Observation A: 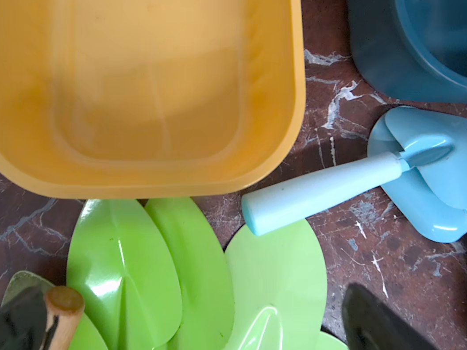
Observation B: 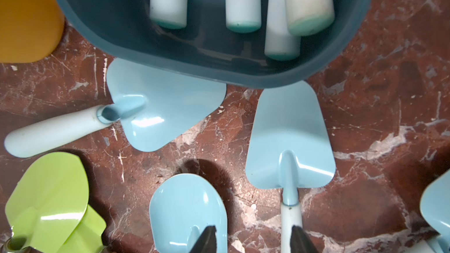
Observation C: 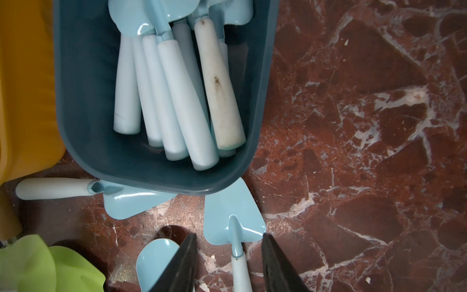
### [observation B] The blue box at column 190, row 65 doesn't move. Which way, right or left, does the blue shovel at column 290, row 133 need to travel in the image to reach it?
left

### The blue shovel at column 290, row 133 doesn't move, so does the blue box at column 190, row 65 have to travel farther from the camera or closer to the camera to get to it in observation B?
farther

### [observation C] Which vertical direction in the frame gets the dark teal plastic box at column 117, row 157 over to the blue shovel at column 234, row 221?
down

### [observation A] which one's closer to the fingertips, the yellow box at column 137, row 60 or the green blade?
the green blade

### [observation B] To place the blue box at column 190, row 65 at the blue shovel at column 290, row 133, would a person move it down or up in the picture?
down

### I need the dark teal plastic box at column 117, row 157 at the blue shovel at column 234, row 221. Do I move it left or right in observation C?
right

